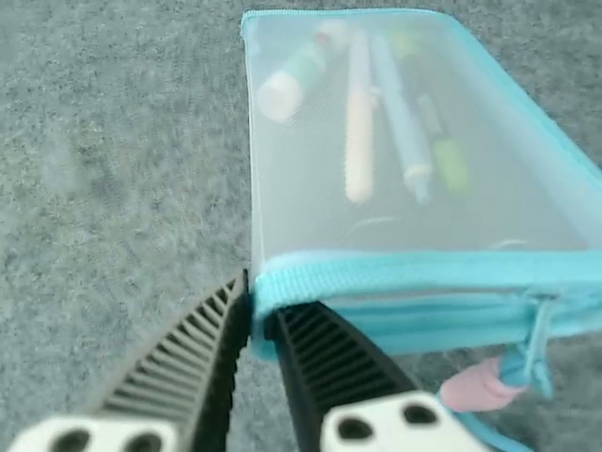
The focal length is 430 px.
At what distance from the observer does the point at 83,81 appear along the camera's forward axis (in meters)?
0.249

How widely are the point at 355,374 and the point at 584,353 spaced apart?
0.159 meters

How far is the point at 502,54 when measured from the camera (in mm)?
249

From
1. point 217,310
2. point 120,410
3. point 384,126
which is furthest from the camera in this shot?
point 384,126

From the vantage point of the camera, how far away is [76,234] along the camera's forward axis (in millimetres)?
221

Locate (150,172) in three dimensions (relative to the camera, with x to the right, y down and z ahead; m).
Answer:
(-0.079, -0.030, 0.235)

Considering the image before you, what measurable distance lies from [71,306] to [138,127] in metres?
0.103

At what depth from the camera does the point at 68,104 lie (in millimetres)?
243

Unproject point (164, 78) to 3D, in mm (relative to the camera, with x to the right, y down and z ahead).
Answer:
(-77, -87, 253)

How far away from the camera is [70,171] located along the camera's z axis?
0.230 m

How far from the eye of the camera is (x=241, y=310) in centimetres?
11.2

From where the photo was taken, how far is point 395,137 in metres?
0.194

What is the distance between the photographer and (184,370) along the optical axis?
0.087 m

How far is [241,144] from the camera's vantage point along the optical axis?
0.781 ft

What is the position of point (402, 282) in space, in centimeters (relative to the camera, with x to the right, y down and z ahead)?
(2.8, 1.4, 11.1)

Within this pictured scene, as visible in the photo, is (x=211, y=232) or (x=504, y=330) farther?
(x=211, y=232)

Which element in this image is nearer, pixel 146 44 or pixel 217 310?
pixel 217 310

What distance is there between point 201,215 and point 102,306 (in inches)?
2.59

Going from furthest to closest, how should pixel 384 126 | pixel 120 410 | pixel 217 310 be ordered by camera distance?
pixel 384 126, pixel 217 310, pixel 120 410

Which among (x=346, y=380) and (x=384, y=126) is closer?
(x=346, y=380)

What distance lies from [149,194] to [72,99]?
74 mm

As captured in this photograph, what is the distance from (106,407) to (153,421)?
0.011m

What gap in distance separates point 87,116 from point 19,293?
0.334 feet
